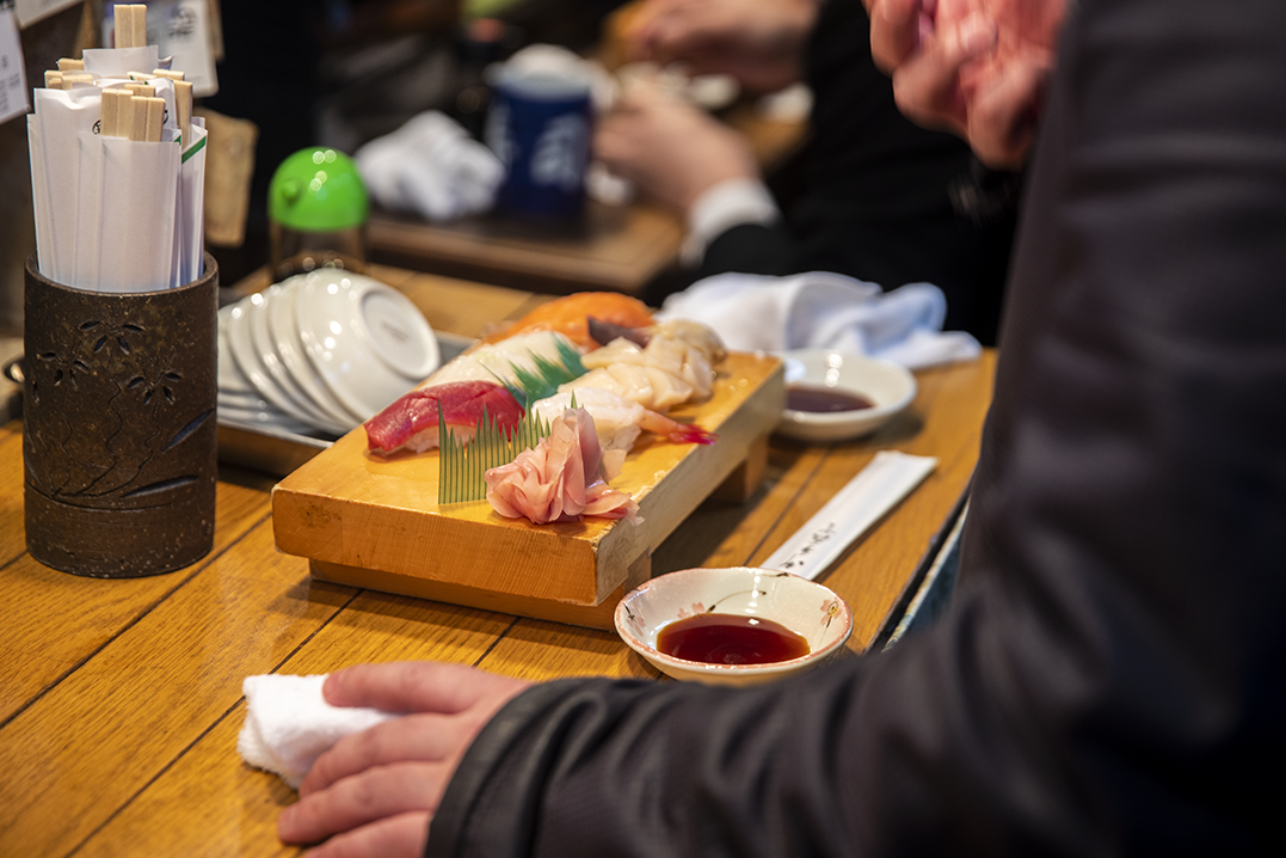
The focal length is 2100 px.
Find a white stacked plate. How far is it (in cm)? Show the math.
Position in the image: (320, 354)
Endpoints: (220, 374), (431, 331)
Size in the image = sqrt((431 - 220)^2 + (374 - 331)^2) = 215 px
Actual size ≈ 11.0 cm
Depth = focal length * actual size / size in the image = 2100 * 11.0 / 215 = 107.4 cm
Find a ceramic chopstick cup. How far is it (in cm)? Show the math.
Position in the image: (121, 427)
Endpoints: (117, 576), (121, 295)
Size in the image = sqrt((121 - 117)^2 + (576 - 295)^2) = 281 px
Actual size ≈ 12.4 cm
Depth = focal length * actual size / size in the image = 2100 * 12.4 / 281 = 92.7 cm
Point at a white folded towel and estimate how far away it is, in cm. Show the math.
Position in the image: (824, 316)
Endpoints: (666, 301), (976, 341)
Size in the image = sqrt((976 - 666)^2 + (341 - 301)^2) = 313 px
Actual size ≈ 18.9 cm
Depth = focal length * actual size / size in the image = 2100 * 18.9 / 313 = 126.8 cm
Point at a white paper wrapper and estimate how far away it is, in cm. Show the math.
Position in the image: (63, 167)
Endpoints: (59, 282), (66, 91)
Size in the image = sqrt((66 - 59)^2 + (282 - 91)^2) = 191 px
Actual size ≈ 8.2 cm
Depth = focal length * actual size / size in the image = 2100 * 8.2 / 191 = 90.2 cm
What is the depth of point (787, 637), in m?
0.926
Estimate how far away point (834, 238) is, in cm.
153.9
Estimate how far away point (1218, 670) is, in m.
0.657
